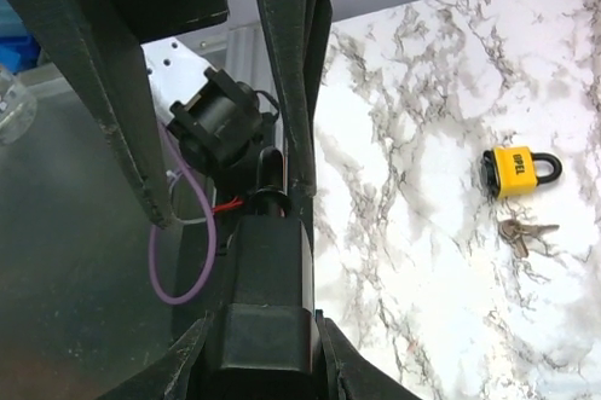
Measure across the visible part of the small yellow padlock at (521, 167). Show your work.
Physical span: about 4.5 cm
Opposite edges: (521, 148), (521, 193)
Apparent span = 193 - 148 = 45 px
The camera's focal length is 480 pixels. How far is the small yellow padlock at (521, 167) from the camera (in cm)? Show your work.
Depth = focal length * physical span / apparent span = 480 * 4.5 / 45 = 48.0 cm
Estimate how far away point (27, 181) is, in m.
0.71
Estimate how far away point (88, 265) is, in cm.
59.8
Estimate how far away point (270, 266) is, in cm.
11.3
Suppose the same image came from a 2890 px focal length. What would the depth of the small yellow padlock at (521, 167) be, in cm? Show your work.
Depth = focal length * physical span / apparent span = 2890 * 4.5 / 45 = 289.0 cm
